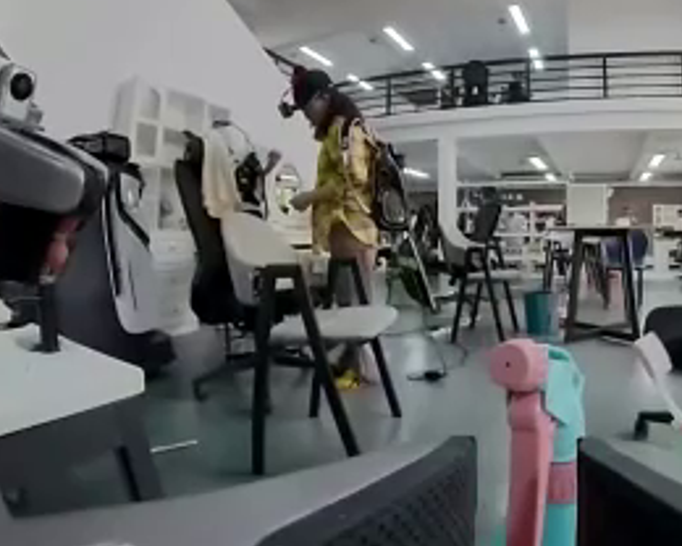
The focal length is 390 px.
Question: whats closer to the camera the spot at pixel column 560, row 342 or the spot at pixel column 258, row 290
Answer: the spot at pixel column 258, row 290

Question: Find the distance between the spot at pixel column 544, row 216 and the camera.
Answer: 20.2 feet, roughly.

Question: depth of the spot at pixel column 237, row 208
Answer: About 6.7 feet from the camera.

